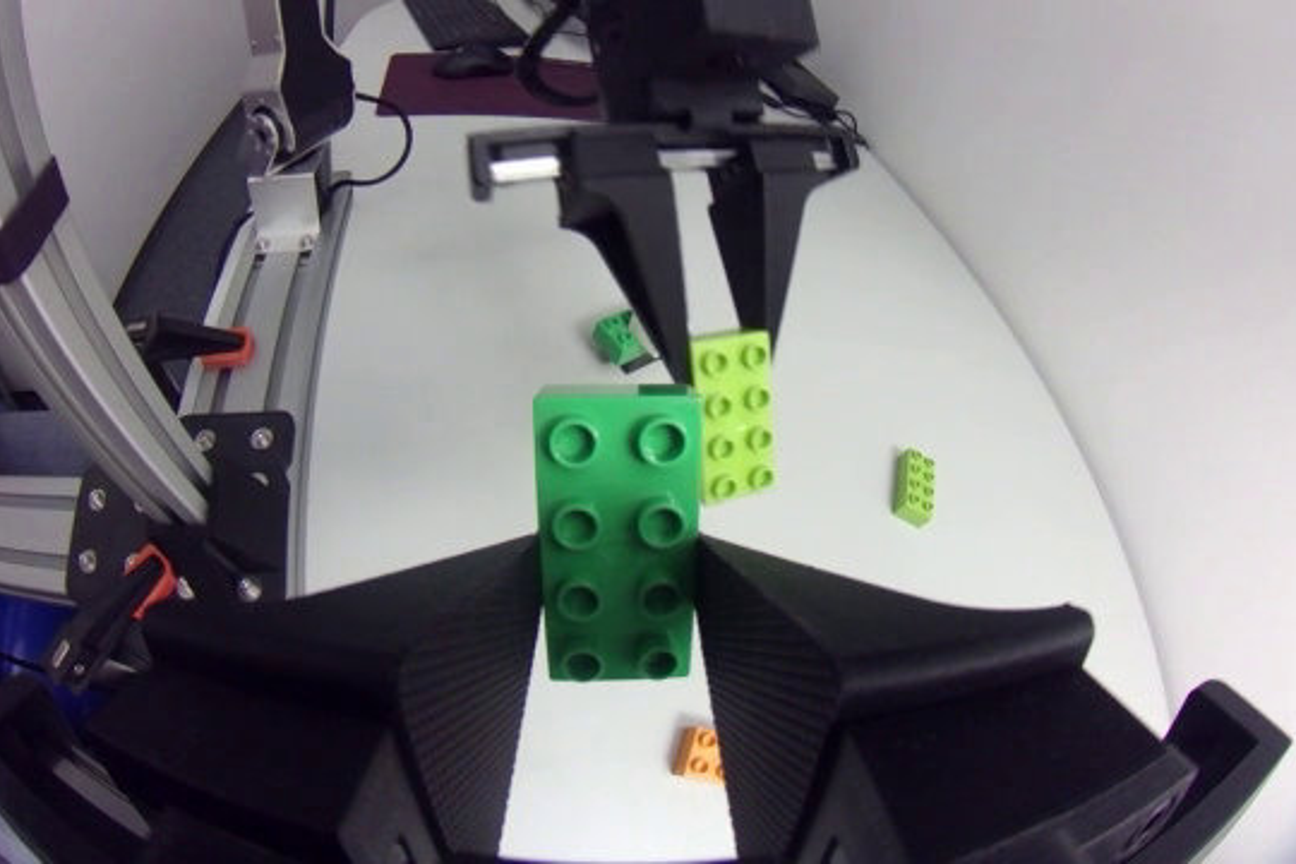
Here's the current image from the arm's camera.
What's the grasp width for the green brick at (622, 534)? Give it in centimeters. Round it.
3 cm
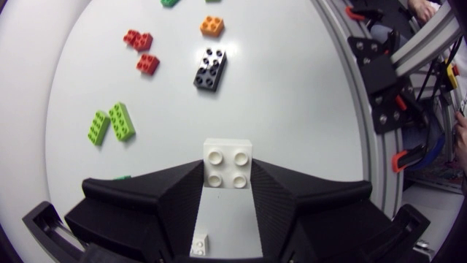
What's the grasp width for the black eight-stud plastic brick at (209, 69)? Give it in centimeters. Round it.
3 cm
